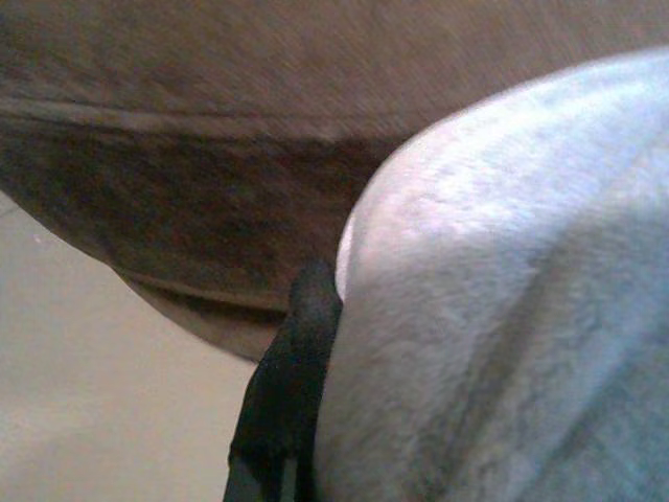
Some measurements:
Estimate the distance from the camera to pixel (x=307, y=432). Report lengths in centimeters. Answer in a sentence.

Relative to the camera, pixel (x=307, y=432) sits at a depth of 6.4 centimetres.

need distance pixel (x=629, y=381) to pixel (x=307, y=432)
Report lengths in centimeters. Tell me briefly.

The 3D distance between pixel (x=629, y=381) and pixel (x=307, y=432) comes to 4.9 centimetres.

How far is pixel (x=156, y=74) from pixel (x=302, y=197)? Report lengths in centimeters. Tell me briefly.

The distance of pixel (x=156, y=74) from pixel (x=302, y=197) is about 6.8 centimetres.

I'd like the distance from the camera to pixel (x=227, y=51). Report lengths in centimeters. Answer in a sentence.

The distance between the camera and pixel (x=227, y=51) comes out to 14.4 centimetres.

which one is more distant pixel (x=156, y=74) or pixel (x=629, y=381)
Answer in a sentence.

Of pixel (x=156, y=74) and pixel (x=629, y=381), the more remote from the camera is pixel (x=156, y=74).

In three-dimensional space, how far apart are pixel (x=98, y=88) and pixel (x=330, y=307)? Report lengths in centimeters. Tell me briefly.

The distance of pixel (x=98, y=88) from pixel (x=330, y=307) is about 14.4 centimetres.

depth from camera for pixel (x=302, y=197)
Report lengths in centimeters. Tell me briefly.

The camera sees pixel (x=302, y=197) at a depth of 15.9 centimetres.

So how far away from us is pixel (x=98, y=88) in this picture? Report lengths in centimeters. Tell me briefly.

The image puts pixel (x=98, y=88) at a depth of 16.1 centimetres.

